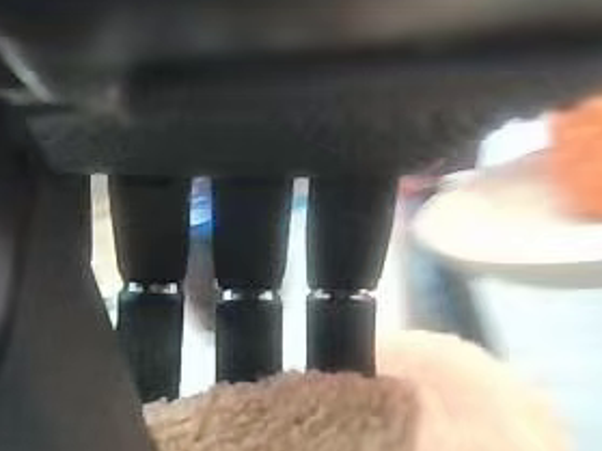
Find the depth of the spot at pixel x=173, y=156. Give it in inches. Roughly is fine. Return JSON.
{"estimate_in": 3}
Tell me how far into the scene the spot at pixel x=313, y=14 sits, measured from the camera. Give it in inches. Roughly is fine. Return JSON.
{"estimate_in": 2}
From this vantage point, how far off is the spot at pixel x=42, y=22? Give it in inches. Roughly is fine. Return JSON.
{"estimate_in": 2}
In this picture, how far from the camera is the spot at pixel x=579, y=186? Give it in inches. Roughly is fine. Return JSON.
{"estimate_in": 14}
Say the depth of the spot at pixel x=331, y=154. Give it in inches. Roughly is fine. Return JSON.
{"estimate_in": 3}
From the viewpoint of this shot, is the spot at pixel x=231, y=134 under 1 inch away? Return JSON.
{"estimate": false}
